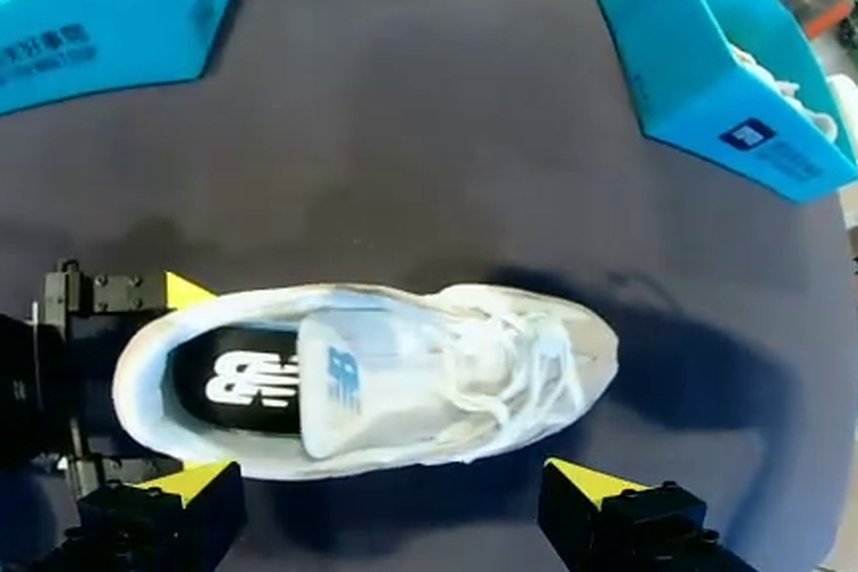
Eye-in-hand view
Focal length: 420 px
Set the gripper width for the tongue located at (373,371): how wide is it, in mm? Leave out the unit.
63

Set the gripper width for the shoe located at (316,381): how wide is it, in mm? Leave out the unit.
79

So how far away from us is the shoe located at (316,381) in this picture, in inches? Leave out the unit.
6

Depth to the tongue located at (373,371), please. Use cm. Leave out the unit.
17

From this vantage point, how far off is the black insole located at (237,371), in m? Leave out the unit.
0.21

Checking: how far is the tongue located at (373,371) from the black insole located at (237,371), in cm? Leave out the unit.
8

